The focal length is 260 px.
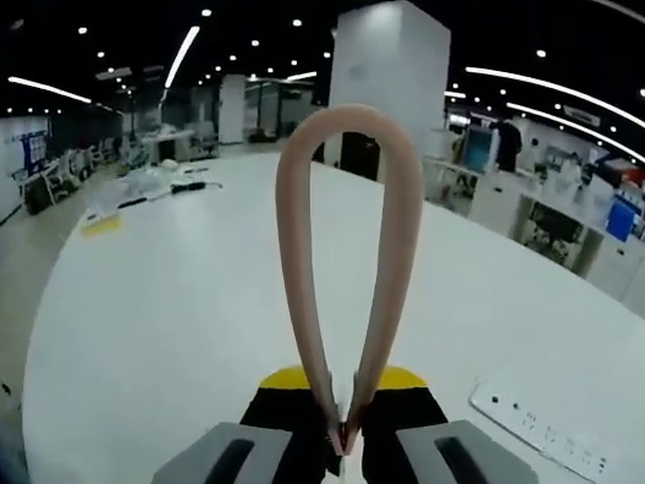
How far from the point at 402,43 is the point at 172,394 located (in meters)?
3.10

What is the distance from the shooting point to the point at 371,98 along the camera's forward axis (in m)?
2.50

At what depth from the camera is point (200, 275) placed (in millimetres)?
421

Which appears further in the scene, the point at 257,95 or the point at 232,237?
the point at 257,95

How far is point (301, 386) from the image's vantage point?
0.08 meters

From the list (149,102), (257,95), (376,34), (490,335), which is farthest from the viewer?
(257,95)

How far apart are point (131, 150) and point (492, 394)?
6.25 m

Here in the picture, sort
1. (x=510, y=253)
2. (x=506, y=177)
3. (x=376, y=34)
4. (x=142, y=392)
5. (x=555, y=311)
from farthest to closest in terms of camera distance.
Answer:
(x=376, y=34), (x=506, y=177), (x=510, y=253), (x=555, y=311), (x=142, y=392)

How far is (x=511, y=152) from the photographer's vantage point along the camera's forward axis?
307.9cm

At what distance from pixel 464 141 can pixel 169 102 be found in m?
6.08

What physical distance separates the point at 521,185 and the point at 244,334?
2.26 meters

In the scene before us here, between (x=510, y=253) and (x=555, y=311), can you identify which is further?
(x=510, y=253)

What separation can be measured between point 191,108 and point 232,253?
6300 mm

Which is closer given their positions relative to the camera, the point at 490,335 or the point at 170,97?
the point at 490,335

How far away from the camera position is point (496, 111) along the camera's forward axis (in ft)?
13.41

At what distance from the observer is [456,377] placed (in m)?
0.26

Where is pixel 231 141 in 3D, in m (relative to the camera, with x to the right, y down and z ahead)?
(-2.288, -2.502, 5.838)

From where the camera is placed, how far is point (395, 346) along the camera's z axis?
12.27 inches

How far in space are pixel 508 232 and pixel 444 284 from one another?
5.809 feet

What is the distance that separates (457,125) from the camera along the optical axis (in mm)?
4491

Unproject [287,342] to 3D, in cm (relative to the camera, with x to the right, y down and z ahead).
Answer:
(-4.6, 12.8, 31.2)

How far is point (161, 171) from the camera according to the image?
42.60 inches

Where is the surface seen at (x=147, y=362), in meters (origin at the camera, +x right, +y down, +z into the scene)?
(-0.228, 0.150, 0.249)
